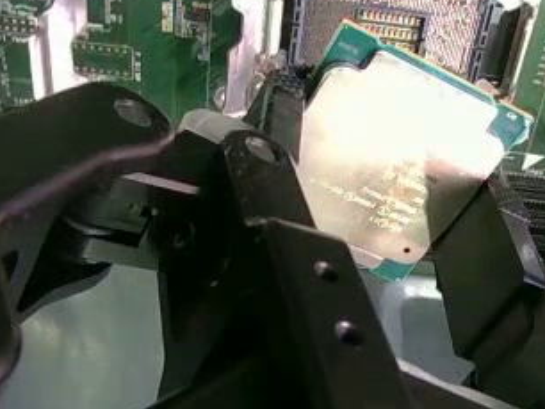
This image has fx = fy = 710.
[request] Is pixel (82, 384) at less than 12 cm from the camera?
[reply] No
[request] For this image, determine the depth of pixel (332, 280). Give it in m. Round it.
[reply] About 0.09 m.
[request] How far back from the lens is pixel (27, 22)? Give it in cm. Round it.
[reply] Roughly 22 cm.
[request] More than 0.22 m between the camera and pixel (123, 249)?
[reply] No
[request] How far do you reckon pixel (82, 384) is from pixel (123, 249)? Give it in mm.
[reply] 110 mm or so.
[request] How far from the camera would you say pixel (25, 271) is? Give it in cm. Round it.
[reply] Roughly 9 cm.
